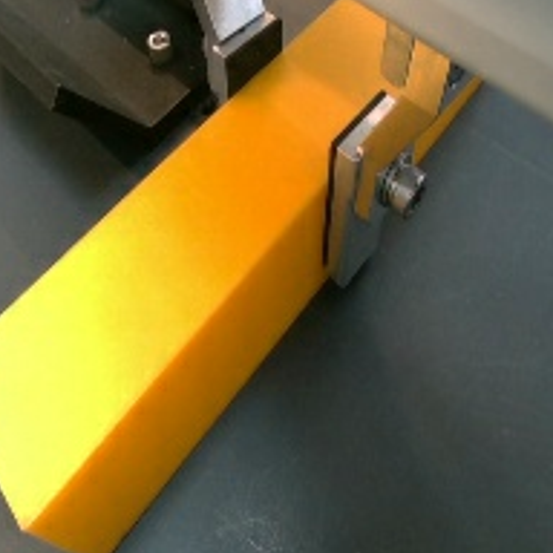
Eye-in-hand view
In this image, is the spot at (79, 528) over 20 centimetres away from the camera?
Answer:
no
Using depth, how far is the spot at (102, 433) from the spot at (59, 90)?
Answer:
Best guess: 8.8 centimetres.
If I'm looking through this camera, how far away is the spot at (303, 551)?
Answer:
The spot at (303, 551) sits about 11.3 centimetres away.
